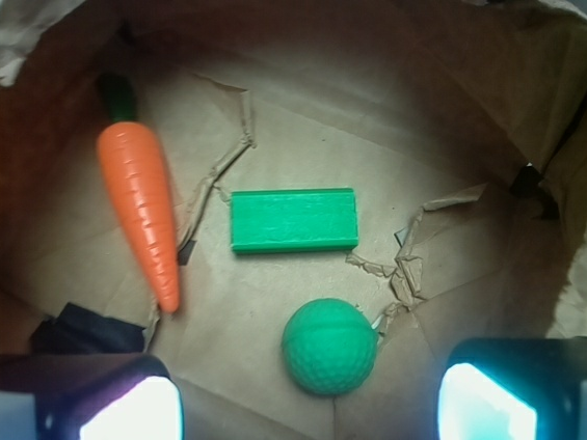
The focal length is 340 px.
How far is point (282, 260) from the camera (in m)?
0.17
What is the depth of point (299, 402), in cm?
16.1
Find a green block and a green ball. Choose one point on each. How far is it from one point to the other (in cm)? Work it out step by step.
Green block: pixel (272, 220), depth: about 16.5 cm
Green ball: pixel (330, 341), depth: about 13.7 cm
Offset in the image plane: about 5.7 cm
Depth offset = 16.5 - 13.7 = 2.8 cm
Total distance = sqrt(offset in the image plane^2 + depth offset^2) = sqrt(5.7^2 + 2.8^2) = 6.4 cm
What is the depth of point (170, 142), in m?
0.18
